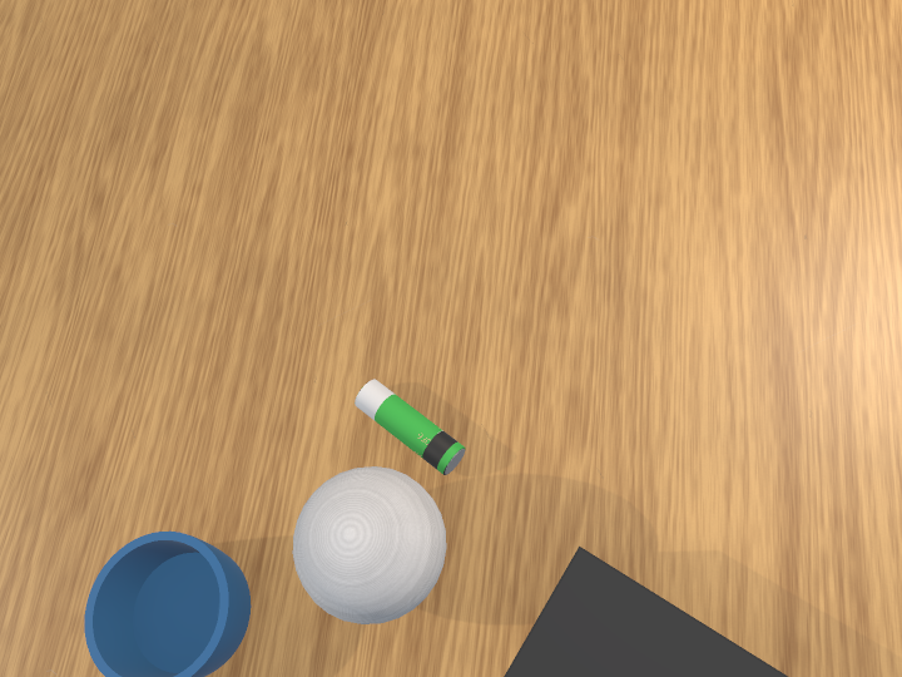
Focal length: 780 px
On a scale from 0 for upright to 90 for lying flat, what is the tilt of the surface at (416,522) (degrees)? 40
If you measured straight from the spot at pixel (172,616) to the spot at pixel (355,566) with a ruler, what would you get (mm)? 105
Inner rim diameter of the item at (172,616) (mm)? 51
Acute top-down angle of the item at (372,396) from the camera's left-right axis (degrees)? 39
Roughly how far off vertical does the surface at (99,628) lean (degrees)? 3
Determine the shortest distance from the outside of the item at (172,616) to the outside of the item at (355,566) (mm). 29
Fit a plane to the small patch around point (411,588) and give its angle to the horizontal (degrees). 64
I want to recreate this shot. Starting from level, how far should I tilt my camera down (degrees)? 67
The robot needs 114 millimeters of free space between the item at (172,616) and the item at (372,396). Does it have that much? no
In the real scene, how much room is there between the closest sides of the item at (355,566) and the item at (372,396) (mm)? 14
